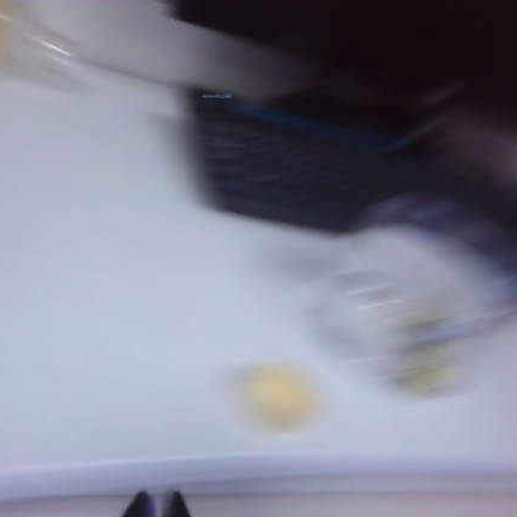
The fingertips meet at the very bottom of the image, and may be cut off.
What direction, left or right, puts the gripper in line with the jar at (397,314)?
In the photo, the jar at (397,314) is found to the right of the gripper.
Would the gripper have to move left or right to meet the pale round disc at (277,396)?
Relative to the end effector, the pale round disc at (277,396) falls on the right.
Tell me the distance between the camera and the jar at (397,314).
The camera's distance to the jar at (397,314) comes out to 35.8 cm.
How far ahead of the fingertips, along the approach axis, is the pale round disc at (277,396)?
For the fingertips to be even with the pale round disc at (277,396), the arm must advance 14.2 cm.
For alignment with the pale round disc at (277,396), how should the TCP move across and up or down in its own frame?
In the gripper's frame, pointing the fingers straight at the pale round disc at (277,396) calls for a shift of 3.8 cm to the right and 9.5 cm down.
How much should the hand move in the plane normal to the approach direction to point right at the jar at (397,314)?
The alignment correction needed for the jar at (397,314) in the gripper's own frame is 12.7 cm to the right and 10.9 cm down.
